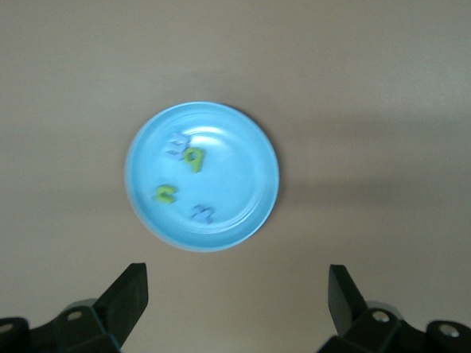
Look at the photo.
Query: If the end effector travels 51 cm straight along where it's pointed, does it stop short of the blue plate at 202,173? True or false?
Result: false
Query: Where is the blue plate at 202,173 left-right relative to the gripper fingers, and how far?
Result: About 6.5 cm left.
